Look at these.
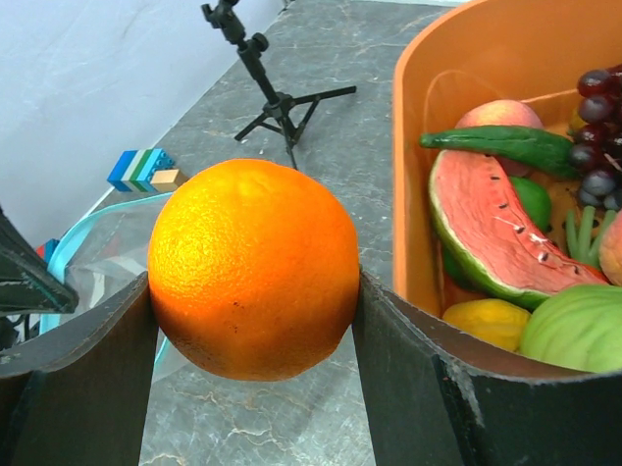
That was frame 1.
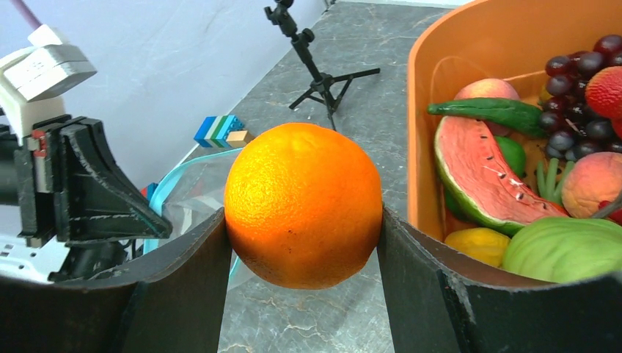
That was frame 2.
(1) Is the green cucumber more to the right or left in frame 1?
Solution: Right.
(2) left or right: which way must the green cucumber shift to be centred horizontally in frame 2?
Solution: Left.
